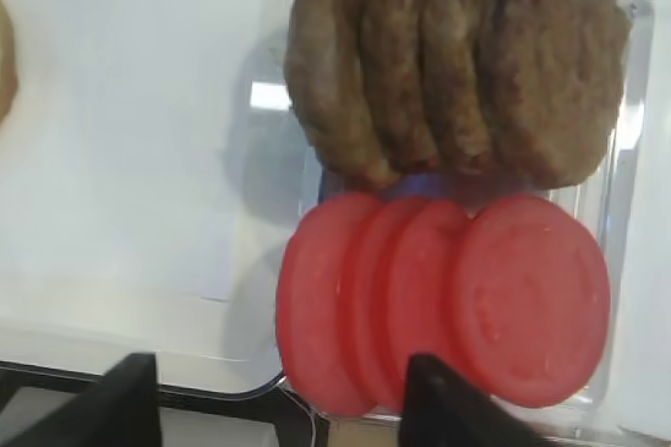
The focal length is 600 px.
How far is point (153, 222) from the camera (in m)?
0.263
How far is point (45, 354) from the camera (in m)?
0.252
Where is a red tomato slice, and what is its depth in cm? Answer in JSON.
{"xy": [530, 296], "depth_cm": 22.9}
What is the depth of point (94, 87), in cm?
26.3
